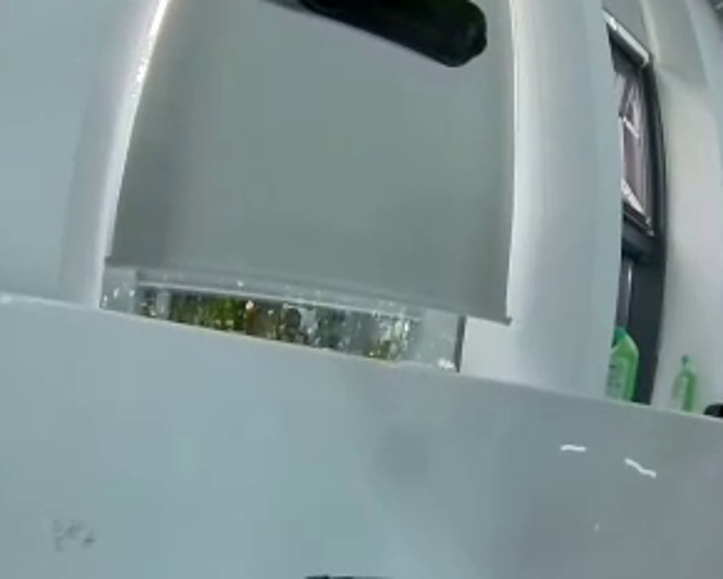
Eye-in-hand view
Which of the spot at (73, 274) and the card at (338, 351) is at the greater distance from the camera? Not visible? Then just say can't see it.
can't see it
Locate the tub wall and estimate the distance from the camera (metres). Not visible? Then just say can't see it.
(23, 488), 0.22 metres
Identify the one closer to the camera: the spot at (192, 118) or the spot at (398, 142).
The spot at (192, 118)
